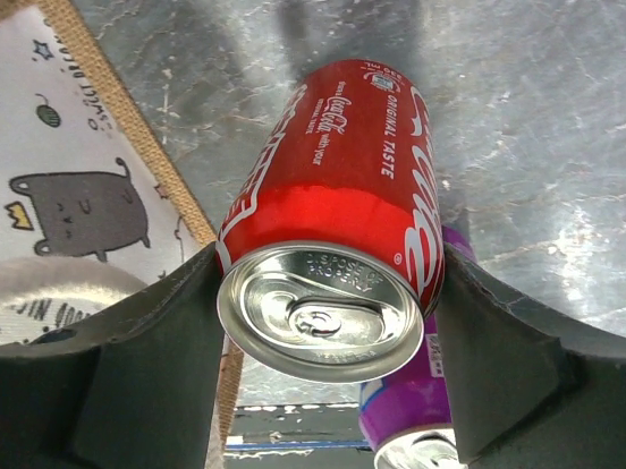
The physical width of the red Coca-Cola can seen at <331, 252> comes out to 2 in.
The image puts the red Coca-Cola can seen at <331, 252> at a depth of 4 in.
